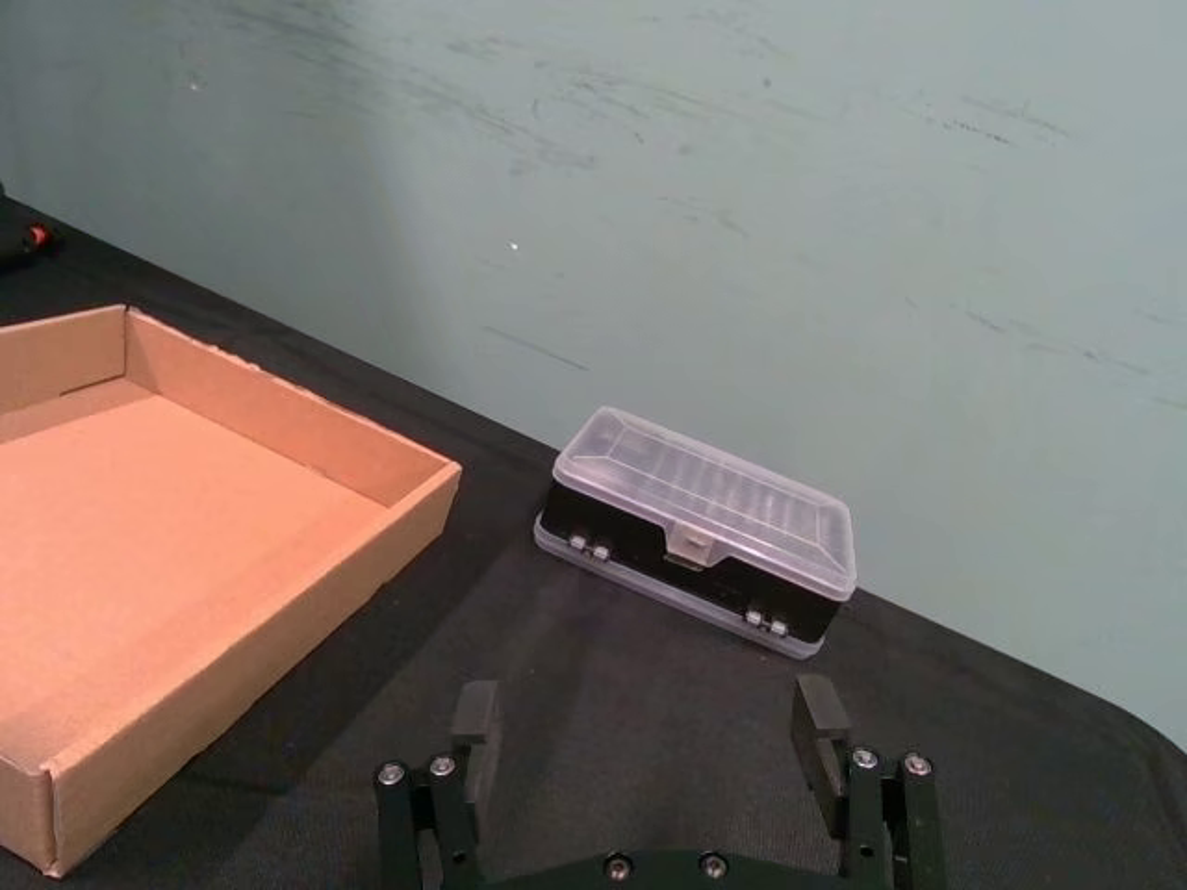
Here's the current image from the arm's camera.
Q1. wondering how long the box at <687, 523> is
Use cm.
A1. A ruler laid along the box at <687, 523> would read about 15.0 cm.

